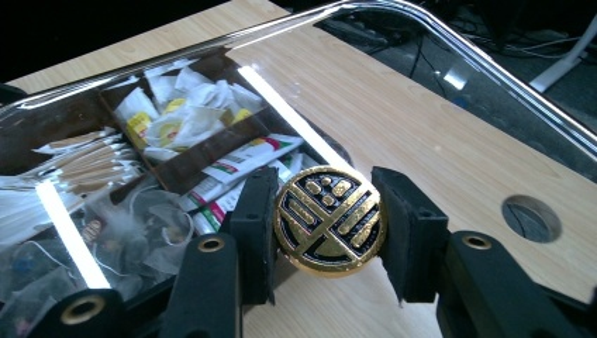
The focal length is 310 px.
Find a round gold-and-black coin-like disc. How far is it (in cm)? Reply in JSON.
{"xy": [328, 217], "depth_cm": 7.4}
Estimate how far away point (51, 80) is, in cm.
41.0
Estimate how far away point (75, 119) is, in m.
0.30
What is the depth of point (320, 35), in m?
0.47
